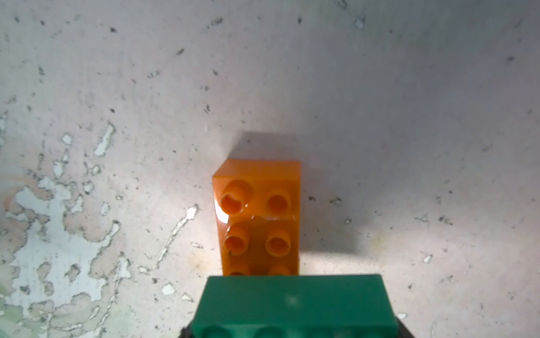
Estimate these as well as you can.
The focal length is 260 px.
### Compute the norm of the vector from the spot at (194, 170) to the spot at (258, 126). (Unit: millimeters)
I get 35 mm.

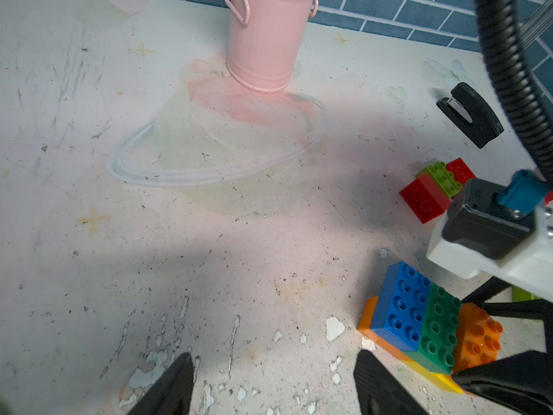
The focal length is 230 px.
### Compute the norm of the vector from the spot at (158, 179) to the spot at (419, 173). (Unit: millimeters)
I get 328 mm.

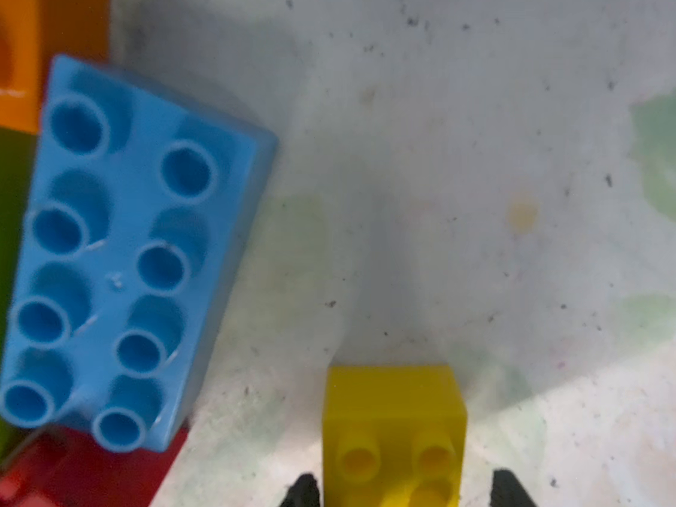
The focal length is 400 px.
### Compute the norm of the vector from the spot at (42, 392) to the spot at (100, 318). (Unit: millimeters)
I get 16 mm.

